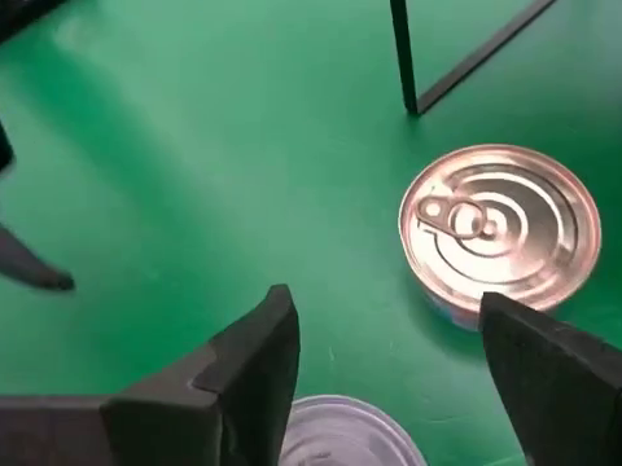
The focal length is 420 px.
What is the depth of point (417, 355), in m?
0.209
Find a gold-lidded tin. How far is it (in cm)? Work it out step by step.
Location: (500, 232)
Endpoints: (406, 257), (595, 204)
Size in pixels = √((595 - 406)² + (257 - 204)²) = 196 px
Actual size ≈ 8.3 cm
Depth = focal length × actual size / size in pixels = 420 × 8.3 / 196 = 17.8 cm
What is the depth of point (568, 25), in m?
0.303
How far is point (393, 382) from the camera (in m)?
0.205
